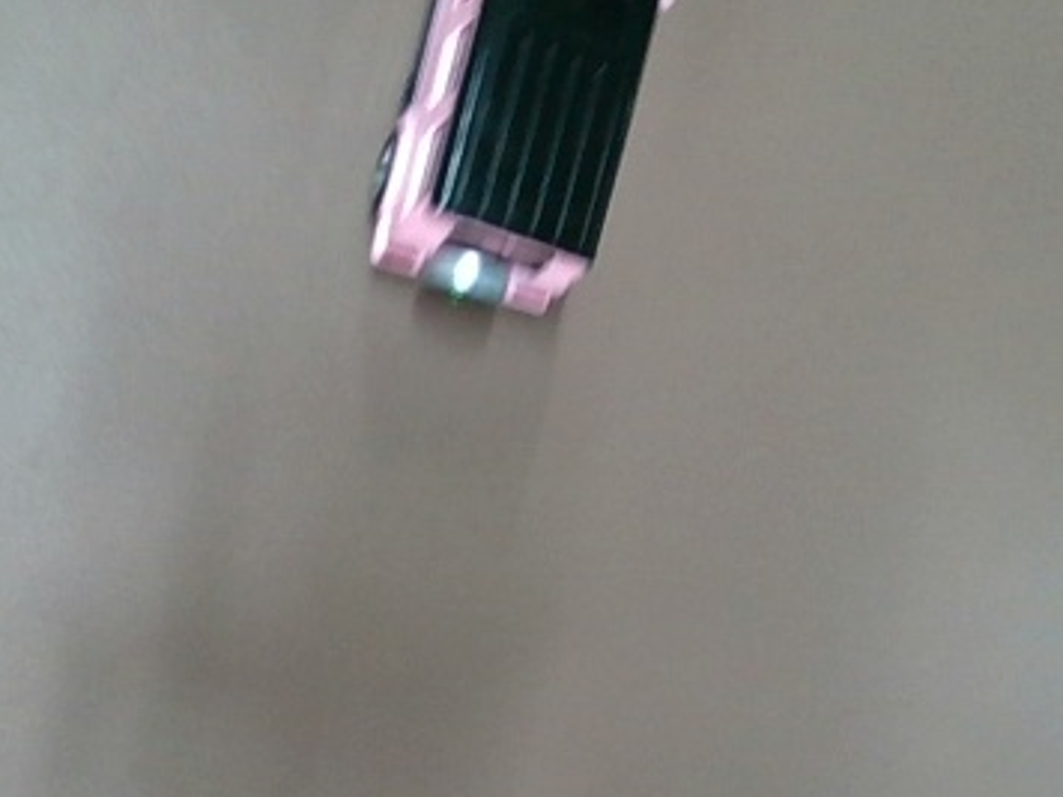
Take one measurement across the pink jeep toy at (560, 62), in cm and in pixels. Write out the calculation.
True span ≈ 5.5 cm
Edge pixels: (429, 26), (636, 83)
Apparent span = √((636 − 429)² + (83 − 26)²) = 215 px
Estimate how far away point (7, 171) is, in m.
0.279
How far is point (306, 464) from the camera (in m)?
0.306
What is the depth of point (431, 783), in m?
0.325
